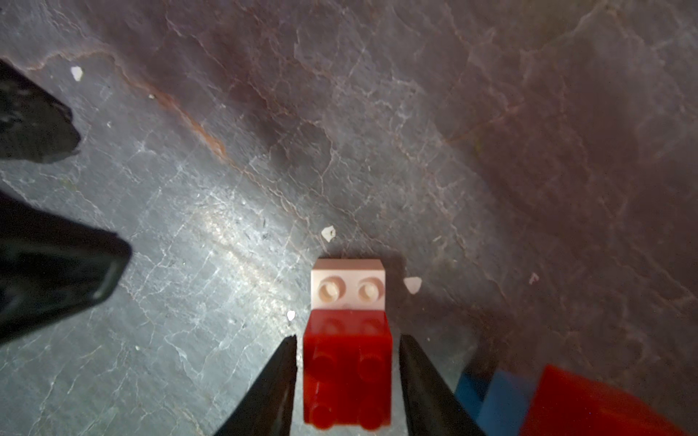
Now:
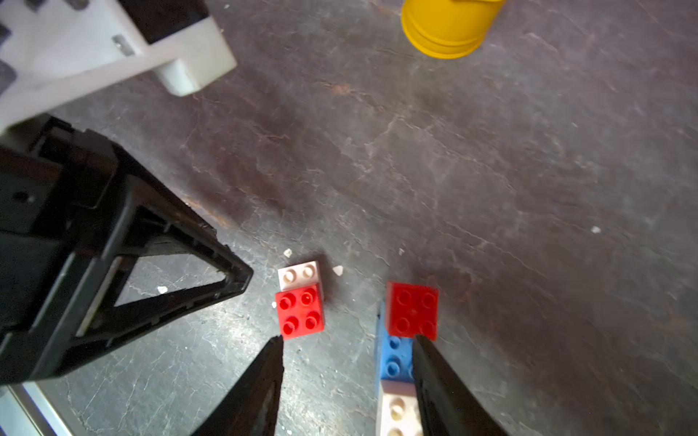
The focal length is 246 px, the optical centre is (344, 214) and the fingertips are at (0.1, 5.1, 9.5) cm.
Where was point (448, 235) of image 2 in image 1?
[627, 269]
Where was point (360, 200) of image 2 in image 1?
[482, 165]
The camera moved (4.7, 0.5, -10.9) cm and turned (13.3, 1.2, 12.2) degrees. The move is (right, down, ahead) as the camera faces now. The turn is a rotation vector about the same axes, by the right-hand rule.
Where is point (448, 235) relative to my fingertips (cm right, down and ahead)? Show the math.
Match in image 1: (627, 269)
Lens distortion: small
With the camera's turn undone = (627, 269) rotated by (-13.3, -1.2, -12.2) degrees = (641, 266)
Disparity in x = 641 - 448 = 193 px
Pixels from centre = 641 - 344 = 297 px
Depth = (focal length × move right - pixels from centre × move ahead) / disparity = (246 × 4.7 - 297 × (-10.9)) / 193 = (1156.2 - (-3237.3)) / 193 = 4393.5 / 193 = 22.8 cm
Right of the camera = (x - centre x) × depth / focal length = (448 - 344) × 22.8 / 246 = 9.6 cm
Down from the camera = (y - centre y) × depth / focal length = (235 - 214) × 22.8 / 246 = 1.9 cm
Offset = (right, down, depth) - fingertips = (9.6, 1.9, 22.8) - (0.1, 5.1, 9.5) = (9.5, -3.2, 13.3) cm
If I closed now, would that point be between the fingertips? no
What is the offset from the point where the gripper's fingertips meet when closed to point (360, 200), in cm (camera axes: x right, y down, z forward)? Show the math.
Match in image 1: (482, 165)
Lens distortion: small
With the camera's turn undone = (482, 165) rotated by (-13.3, -1.2, -12.2) degrees = (464, 196)
Disparity in x = 464 - 360 = 104 px
Pixels from centre = 464 - 344 = 120 px
Depth = (focal length × move right - pixels from centre × move ahead) / disparity = (246 × 4.7 - 120 × (-10.9)) / 104 = (1156.2 - (-1308)) / 104 = 2464.2 / 104 = 23.7 cm
Right of the camera = (x - centre x) × depth / focal length = (360 - 344) × 23.7 / 246 = 1.5 cm
Down from the camera = (y - centre y) × depth / focal length = (200 - 214) × 23.7 / 246 = -1.3 cm
Offset = (right, down, depth) - fingertips = (1.5, -1.3, 23.7) - (0.1, 5.1, 9.5) = (1.4, -6.4, 14.2) cm
If I closed now, would that point be between the fingertips? no
